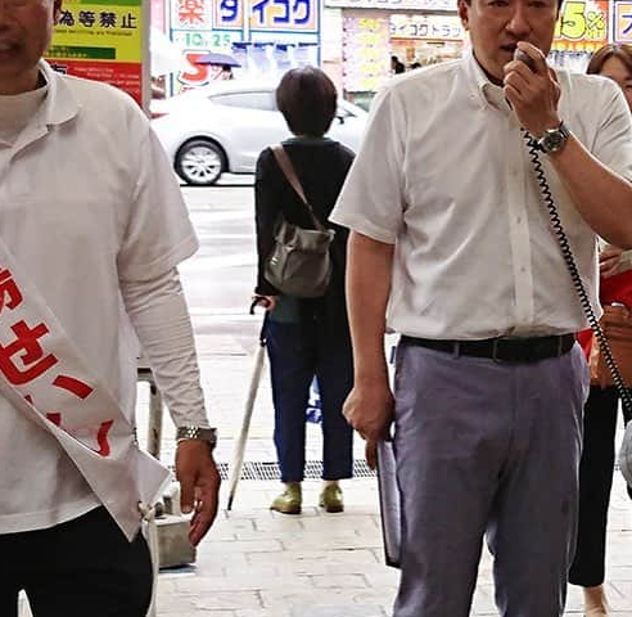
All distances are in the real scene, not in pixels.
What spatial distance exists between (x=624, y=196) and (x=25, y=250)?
1195 millimetres

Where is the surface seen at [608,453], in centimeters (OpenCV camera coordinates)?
(85, 42, 426)

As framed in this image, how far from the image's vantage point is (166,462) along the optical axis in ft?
22.1

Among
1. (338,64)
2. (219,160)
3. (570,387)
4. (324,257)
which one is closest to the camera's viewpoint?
(570,387)

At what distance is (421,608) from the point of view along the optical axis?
3.01m

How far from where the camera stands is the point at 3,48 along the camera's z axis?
235 cm

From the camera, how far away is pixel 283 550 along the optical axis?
17.8 ft

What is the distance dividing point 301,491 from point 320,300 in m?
0.79

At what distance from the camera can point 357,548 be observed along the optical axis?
5451mm

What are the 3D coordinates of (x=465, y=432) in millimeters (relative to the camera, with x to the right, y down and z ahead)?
(298, 247, 2937)

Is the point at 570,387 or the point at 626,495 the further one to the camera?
the point at 626,495

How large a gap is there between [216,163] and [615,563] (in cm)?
1579

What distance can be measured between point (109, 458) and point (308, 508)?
372cm

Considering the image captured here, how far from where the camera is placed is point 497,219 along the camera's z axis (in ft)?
9.63

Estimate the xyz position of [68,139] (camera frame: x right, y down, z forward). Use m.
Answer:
(-0.40, -0.27, 2.39)

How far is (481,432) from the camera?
9.63 ft

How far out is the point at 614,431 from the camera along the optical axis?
426cm

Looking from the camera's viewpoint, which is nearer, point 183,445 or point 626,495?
point 183,445

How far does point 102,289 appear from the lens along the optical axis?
95.0 inches

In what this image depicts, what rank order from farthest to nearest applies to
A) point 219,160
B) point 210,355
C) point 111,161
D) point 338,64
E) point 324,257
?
point 338,64
point 219,160
point 210,355
point 324,257
point 111,161

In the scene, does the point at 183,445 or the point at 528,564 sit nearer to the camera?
the point at 183,445

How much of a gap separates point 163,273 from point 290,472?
11.8 feet

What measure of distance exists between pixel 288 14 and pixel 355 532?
21553 millimetres
